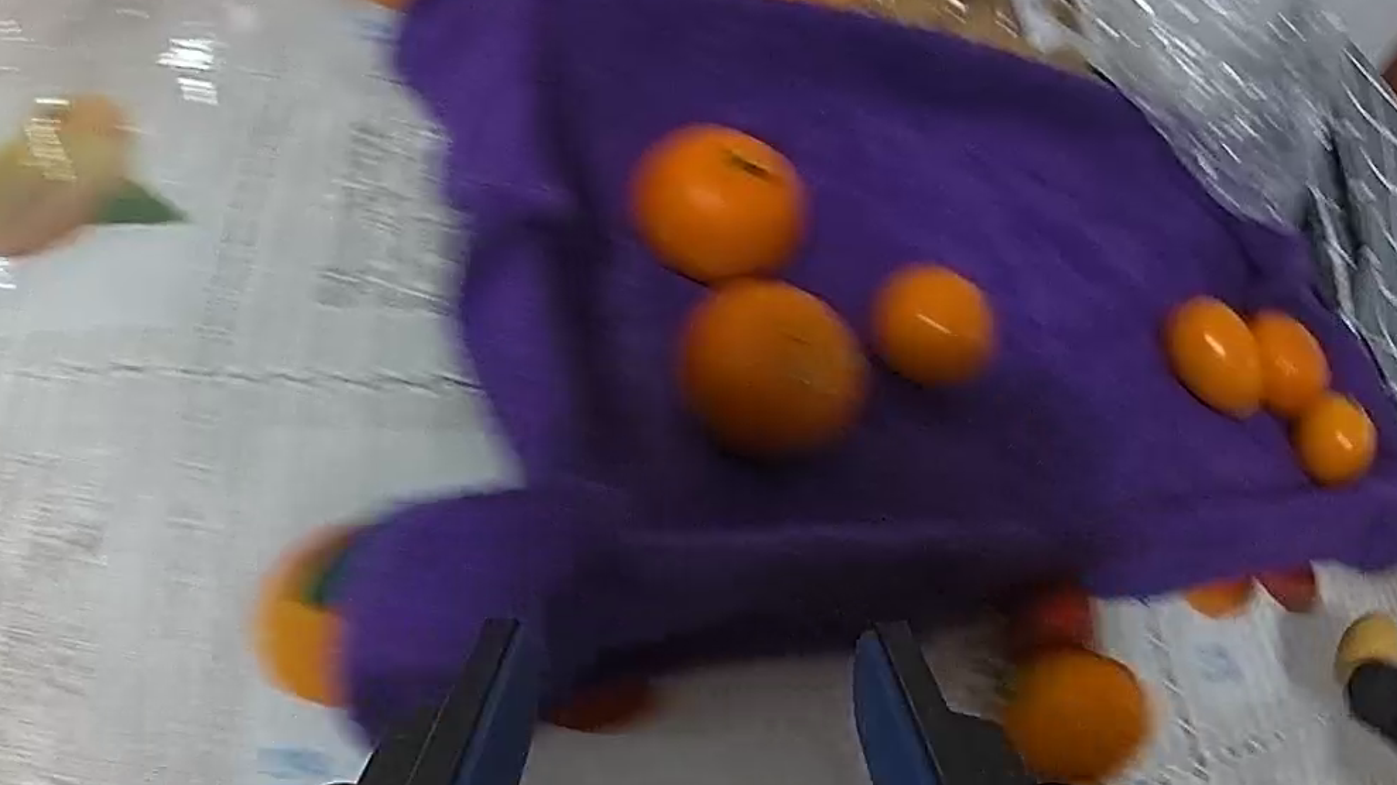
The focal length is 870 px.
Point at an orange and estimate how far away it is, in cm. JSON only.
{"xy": [767, 363], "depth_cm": 18.6}
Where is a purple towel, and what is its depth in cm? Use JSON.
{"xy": [1010, 171], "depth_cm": 31.8}
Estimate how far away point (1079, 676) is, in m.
0.174
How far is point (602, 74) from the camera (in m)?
0.258
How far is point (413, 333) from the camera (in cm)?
20.3
